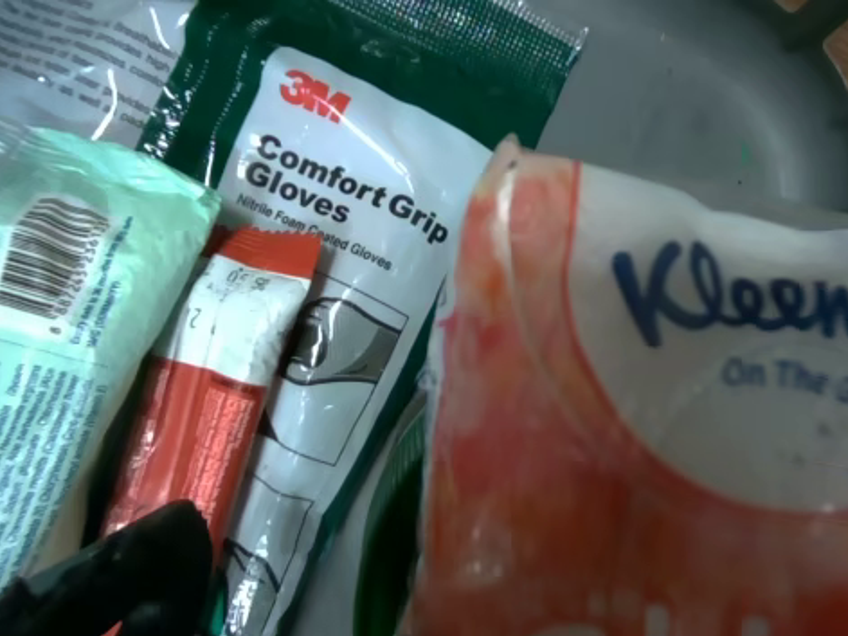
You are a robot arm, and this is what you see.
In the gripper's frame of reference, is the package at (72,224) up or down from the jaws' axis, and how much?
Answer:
For the arm to point straight at the package at (72,224), its up/down shift in the tool frame is 4.1 centimetres up.
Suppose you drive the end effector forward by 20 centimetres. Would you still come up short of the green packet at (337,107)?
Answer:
no
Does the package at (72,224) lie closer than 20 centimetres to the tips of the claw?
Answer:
yes
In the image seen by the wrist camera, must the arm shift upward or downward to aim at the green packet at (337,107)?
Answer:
It has to go up to point at the green packet at (337,107).
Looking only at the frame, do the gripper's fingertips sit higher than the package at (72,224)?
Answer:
No.
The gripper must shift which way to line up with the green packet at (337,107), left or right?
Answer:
left
